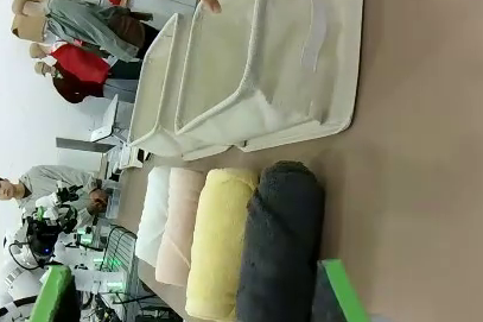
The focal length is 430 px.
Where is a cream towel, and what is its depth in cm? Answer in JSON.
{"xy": [185, 183], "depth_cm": 76.7}
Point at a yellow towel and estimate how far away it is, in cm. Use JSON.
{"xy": [228, 191], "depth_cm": 57.5}
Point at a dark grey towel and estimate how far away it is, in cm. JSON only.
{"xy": [286, 209], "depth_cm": 42.5}
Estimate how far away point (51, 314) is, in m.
0.107
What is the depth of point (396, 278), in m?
0.332
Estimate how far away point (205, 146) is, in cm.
75.5
